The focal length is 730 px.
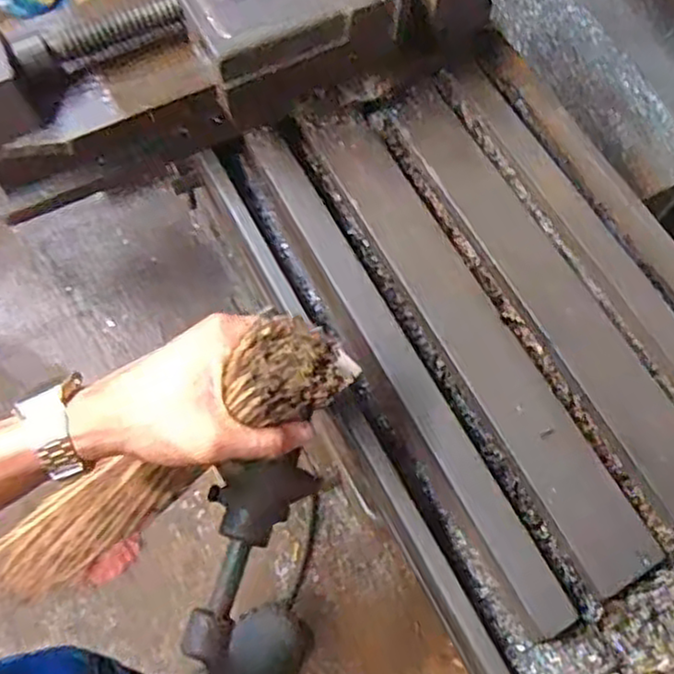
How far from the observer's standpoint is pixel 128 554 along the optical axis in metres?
1.396

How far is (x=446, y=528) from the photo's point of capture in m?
0.471

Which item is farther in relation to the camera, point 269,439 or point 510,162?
point 510,162

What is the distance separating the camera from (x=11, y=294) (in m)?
0.688

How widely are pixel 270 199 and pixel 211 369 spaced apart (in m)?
0.185

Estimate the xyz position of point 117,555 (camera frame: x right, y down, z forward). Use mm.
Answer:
(-394, 388, 1390)

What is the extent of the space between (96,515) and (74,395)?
198 mm

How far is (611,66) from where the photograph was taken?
77.4 centimetres

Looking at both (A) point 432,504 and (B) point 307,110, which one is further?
(B) point 307,110

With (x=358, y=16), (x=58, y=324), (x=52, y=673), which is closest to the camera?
(x=358, y=16)

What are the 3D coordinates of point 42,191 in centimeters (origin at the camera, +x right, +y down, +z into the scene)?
(-20.0, -10.1, 49.8)

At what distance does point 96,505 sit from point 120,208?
28.9 centimetres

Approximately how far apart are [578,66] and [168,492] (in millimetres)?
612

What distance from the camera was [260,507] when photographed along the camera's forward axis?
0.559 metres

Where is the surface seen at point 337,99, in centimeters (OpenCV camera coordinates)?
(0.1, -17.7, 52.7)

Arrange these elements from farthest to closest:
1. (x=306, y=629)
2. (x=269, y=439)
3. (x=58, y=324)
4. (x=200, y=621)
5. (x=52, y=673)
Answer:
(x=306, y=629) > (x=58, y=324) > (x=52, y=673) > (x=200, y=621) > (x=269, y=439)

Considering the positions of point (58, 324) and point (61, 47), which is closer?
point (61, 47)

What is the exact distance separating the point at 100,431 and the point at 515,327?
27.8 cm

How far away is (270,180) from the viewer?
535 mm

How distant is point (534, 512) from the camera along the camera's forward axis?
0.462m

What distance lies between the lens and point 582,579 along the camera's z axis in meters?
0.445

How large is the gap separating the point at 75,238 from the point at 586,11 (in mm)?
611

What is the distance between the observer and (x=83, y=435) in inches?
15.67
